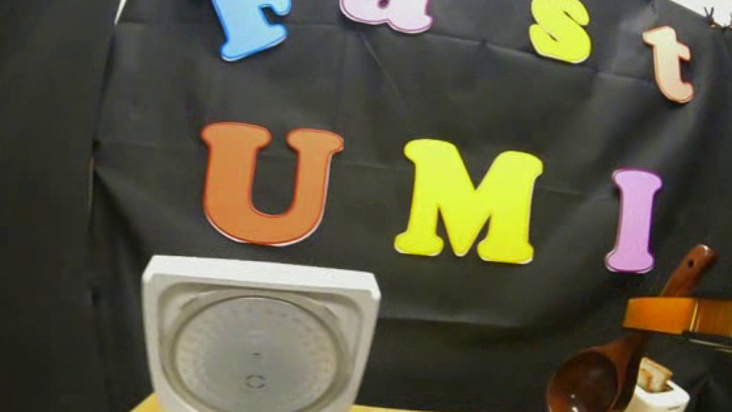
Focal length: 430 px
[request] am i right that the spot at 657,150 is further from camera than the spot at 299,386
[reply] yes
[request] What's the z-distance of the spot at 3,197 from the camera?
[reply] It's roughly 582mm from the lens.
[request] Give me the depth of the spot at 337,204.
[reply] Its depth is about 912mm.
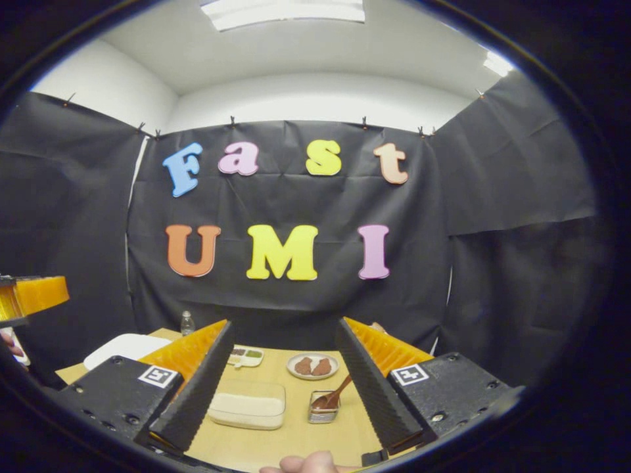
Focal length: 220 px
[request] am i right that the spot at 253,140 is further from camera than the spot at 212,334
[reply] yes
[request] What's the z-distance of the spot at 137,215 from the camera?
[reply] It's roughly 893mm from the lens.
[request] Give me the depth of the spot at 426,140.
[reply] Its depth is about 1284mm.
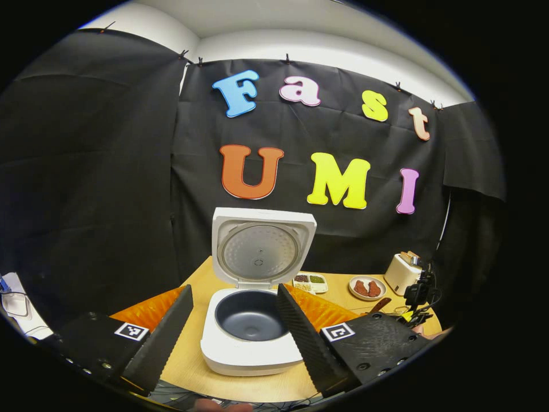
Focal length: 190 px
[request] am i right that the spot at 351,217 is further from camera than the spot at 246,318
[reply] yes
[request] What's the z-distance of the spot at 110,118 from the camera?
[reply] It's roughly 408mm from the lens.
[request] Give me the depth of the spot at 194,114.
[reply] Its depth is about 795mm.
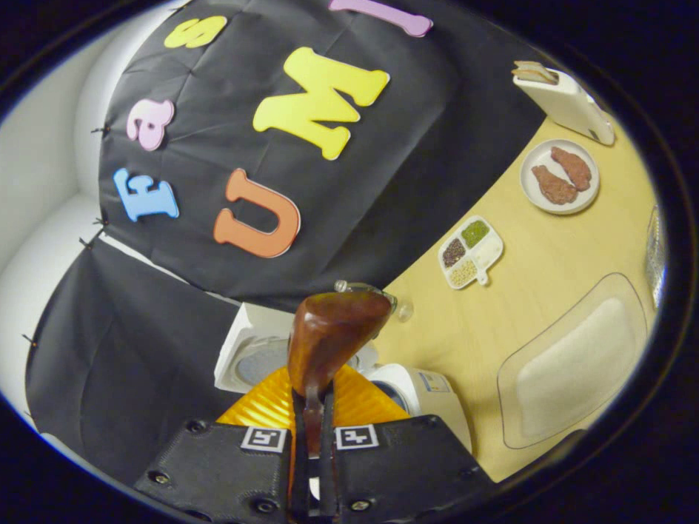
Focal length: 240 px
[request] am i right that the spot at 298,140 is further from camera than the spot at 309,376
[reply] yes
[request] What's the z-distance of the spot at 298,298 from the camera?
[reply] It's roughly 959mm from the lens.
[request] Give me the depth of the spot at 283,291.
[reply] Its depth is about 923mm.
